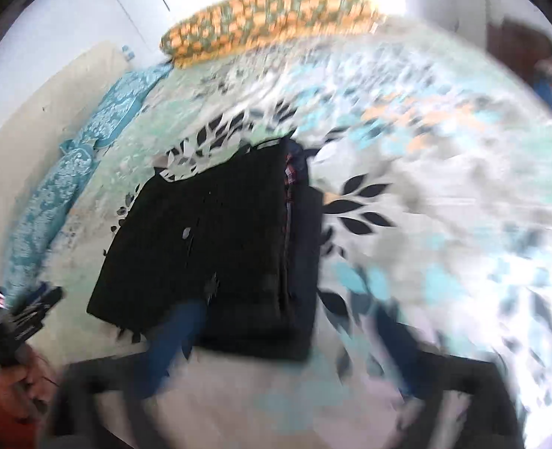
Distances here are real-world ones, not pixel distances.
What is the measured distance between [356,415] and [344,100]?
426 mm

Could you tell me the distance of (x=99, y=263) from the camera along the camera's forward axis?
1.122ft

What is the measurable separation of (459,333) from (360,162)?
0.713ft

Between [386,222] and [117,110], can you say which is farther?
[117,110]

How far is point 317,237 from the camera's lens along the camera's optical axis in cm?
22.2

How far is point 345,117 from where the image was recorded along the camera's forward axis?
319 millimetres

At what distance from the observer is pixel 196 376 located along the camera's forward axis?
7.02 inches

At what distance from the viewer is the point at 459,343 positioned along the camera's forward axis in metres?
0.12

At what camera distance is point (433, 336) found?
5.42 inches

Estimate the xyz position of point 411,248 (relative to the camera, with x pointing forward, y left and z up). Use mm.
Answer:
(186, -125, -21)

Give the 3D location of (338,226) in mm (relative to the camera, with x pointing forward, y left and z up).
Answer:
(226, -62, -2)

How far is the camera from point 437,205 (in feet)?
0.65

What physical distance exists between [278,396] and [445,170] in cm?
29.6

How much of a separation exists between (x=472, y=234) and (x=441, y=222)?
3.8 centimetres

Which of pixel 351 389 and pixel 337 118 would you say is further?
pixel 337 118

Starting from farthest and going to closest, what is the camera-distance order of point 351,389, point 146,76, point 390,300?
point 146,76 > point 390,300 > point 351,389

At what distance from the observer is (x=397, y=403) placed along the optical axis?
118 mm
